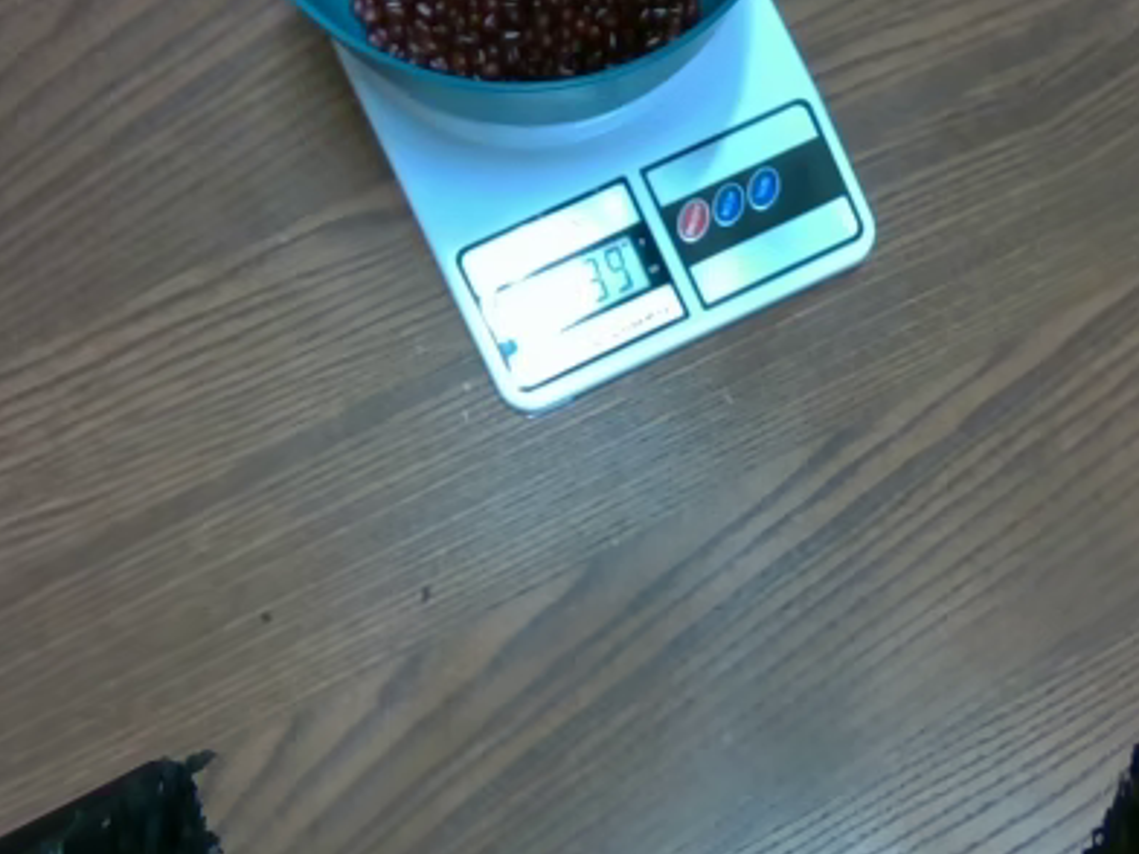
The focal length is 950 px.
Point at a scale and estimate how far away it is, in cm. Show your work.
Position in the image: (626, 225)
Endpoints: (424, 237), (801, 62)
Span in pixels = √((801 - 424)² + (237 - 62)²) = 416 px
Physical span ≈ 15.2 cm
Depth = focal length × physical span / span in pixels = 950 × 15.2 / 416 = 34.7 cm
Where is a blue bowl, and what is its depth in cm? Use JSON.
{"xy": [562, 100], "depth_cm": 28.1}
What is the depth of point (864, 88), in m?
0.37
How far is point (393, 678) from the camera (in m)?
0.34
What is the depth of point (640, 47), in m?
0.31
